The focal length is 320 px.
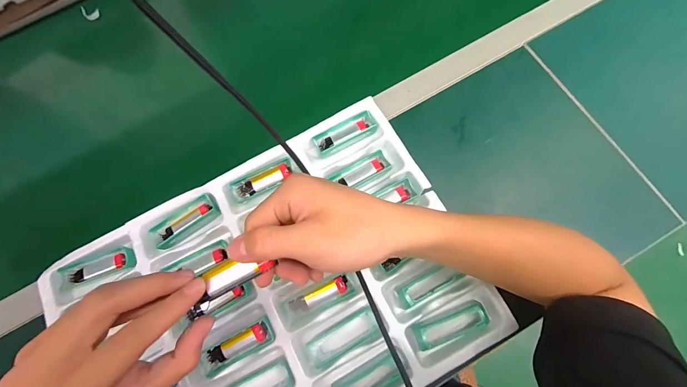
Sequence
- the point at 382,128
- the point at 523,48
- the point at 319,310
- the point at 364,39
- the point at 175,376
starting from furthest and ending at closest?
the point at 364,39, the point at 523,48, the point at 382,128, the point at 319,310, the point at 175,376

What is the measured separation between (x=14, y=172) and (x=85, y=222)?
0.601 ft

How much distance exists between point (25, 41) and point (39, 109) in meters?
0.128

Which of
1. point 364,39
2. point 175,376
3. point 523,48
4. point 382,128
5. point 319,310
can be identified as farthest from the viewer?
point 364,39

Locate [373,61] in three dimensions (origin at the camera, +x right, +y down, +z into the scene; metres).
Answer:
(0.097, -0.424, 1.018)

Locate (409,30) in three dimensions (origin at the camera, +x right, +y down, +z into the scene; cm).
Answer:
(20.2, -49.8, 97.0)

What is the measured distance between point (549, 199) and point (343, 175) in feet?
0.825

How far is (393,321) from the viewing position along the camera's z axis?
340 millimetres

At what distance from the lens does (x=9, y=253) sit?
47.6 cm

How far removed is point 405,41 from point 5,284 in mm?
1065

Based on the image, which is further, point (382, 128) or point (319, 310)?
point (382, 128)

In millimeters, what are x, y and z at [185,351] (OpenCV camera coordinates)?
(-96, 96, 193)

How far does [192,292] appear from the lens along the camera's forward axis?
19.6 cm

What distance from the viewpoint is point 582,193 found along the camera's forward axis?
0.384 m

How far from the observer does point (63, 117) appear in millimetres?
663

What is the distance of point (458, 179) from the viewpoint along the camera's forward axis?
0.411 meters

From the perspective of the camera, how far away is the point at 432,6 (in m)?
0.911

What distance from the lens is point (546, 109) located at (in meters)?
0.417

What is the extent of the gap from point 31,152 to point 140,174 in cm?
20.0

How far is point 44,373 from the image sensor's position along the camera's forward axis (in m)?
0.156

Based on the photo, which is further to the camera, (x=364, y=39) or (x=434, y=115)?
(x=364, y=39)

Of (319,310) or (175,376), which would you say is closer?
(175,376)

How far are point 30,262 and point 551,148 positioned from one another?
794 mm
